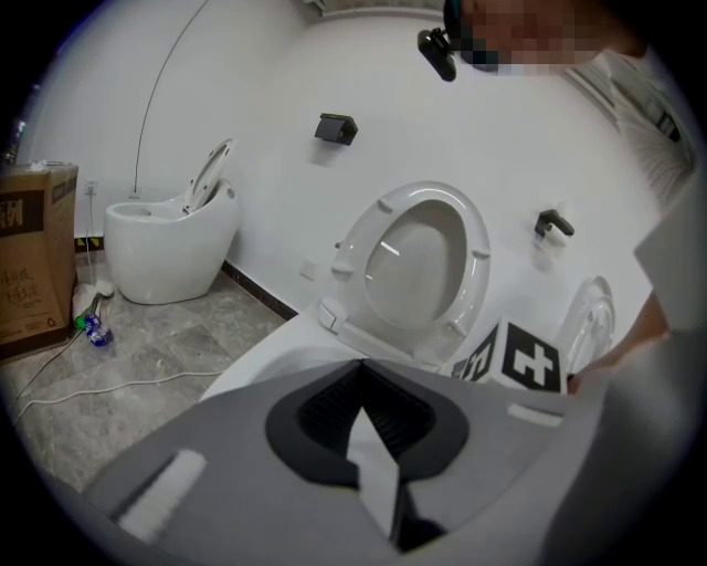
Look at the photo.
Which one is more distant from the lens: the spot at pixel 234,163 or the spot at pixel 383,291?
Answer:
The spot at pixel 234,163.
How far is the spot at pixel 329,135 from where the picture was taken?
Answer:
61.4 cm.
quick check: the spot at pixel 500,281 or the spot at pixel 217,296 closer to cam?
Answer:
The spot at pixel 500,281.
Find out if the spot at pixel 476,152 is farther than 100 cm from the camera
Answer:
No.
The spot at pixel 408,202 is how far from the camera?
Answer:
37.2 cm.
